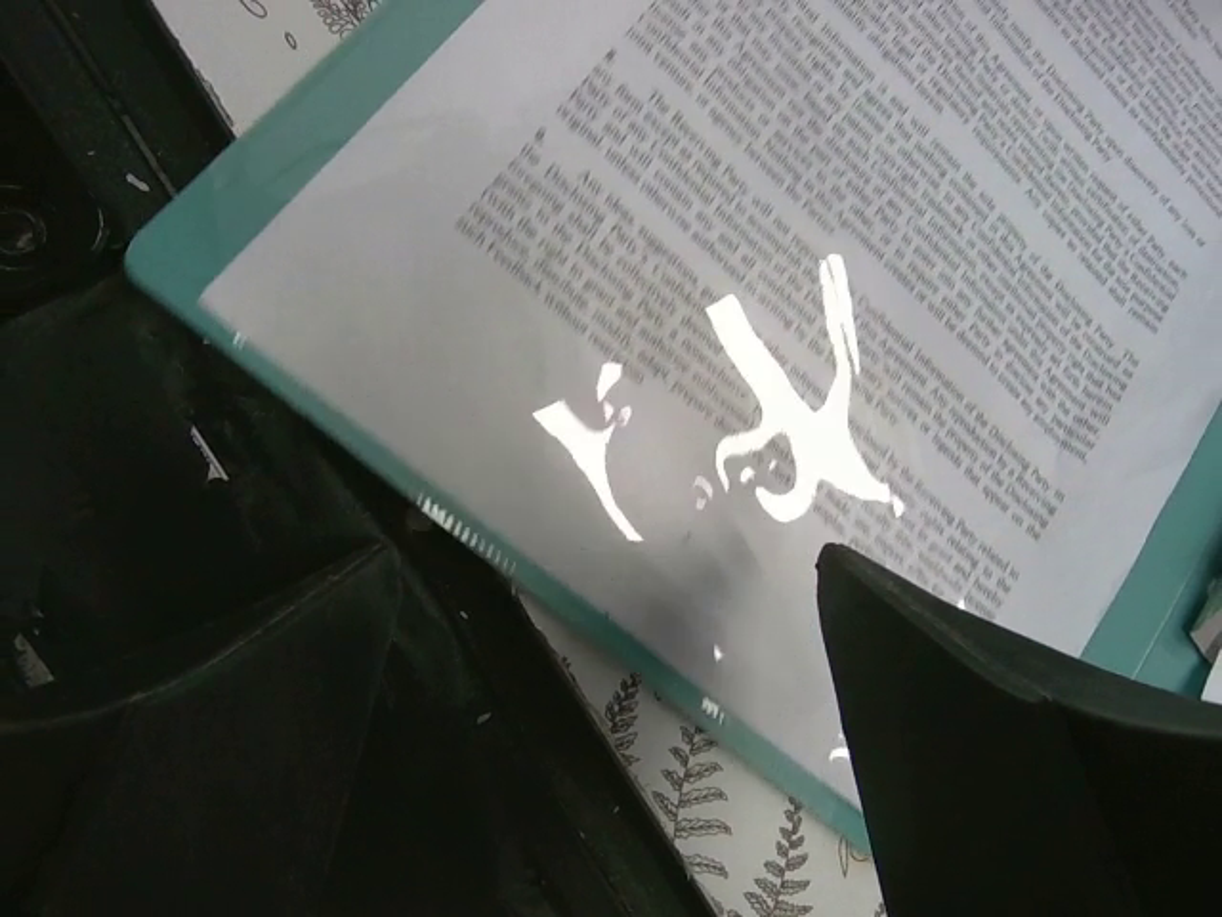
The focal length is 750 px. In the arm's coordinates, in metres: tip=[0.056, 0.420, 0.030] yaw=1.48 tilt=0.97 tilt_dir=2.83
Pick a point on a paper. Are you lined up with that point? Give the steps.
Paper: at (707, 287)
Going straight down, the gripper lands at: (587, 560)
Gap right in the image ≈ 0.029 m
Gap up in the image ≈ 0.062 m
Image right, in the arm's axes = (cos(yaw), sin(yaw)) = (cos(1.48), sin(1.48)) = (0.091, 0.996)
Image up, in the arm's axes = (-sin(yaw), cos(yaw)) = (-0.996, 0.091)
Move = gap right × image right + gap up × image up = 0.029 × (0.091, 0.996) + 0.062 × (-0.996, 0.091) = (-0.059, 0.035) m
Goal = tip + move = (0.056, 0.420) + (-0.059, 0.035) = (-0.003, 0.455) m
Distance to move = √((-0.059)² + 0.035²) = 0.069 m
Lined up (within 0.02 m)? 0.069 ≥ 0.02, so no
